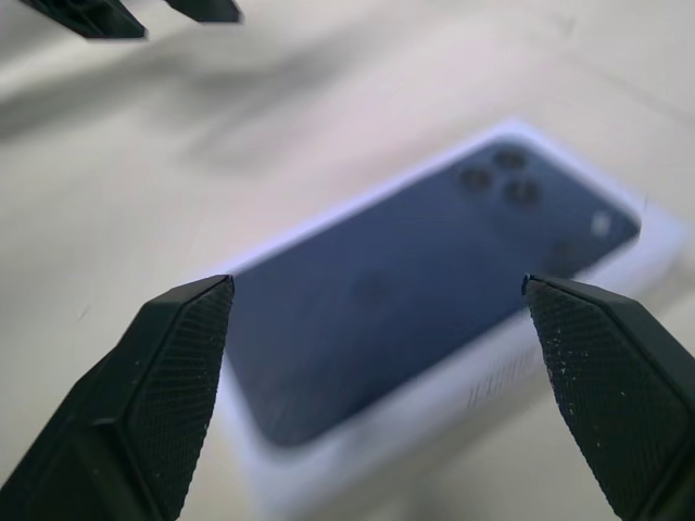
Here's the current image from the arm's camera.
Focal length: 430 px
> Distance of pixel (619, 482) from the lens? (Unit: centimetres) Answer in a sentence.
In this image, the depth of pixel (619, 482) is roughly 6.8 centimetres.
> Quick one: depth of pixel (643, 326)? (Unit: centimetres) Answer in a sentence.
From where the picture was taken, pixel (643, 326) is about 6.8 centimetres away.
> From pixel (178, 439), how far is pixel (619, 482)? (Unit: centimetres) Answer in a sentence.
The distance separating pixel (178, 439) and pixel (619, 482) is roughly 7.1 centimetres.
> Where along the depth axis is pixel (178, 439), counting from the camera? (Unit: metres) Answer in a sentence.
Measured from the camera, pixel (178, 439) is 0.069 metres away.
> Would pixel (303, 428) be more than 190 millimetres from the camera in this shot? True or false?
False.
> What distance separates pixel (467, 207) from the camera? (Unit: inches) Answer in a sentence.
Looking through the camera, pixel (467, 207) is about 6.2 inches away.
